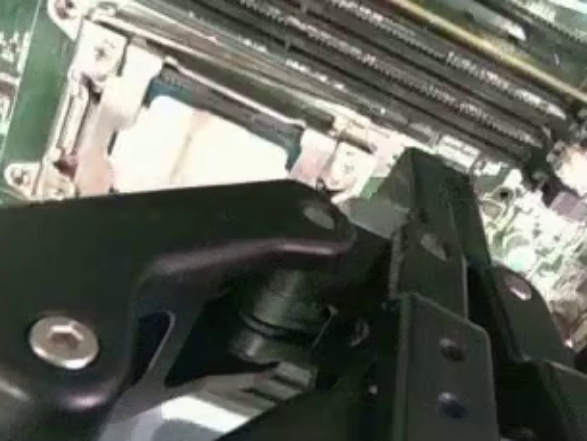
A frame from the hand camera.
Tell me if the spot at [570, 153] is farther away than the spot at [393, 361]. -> Yep
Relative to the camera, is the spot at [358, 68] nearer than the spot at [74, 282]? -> Nope
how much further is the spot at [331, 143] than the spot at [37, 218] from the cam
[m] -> It's 0.12m farther away.
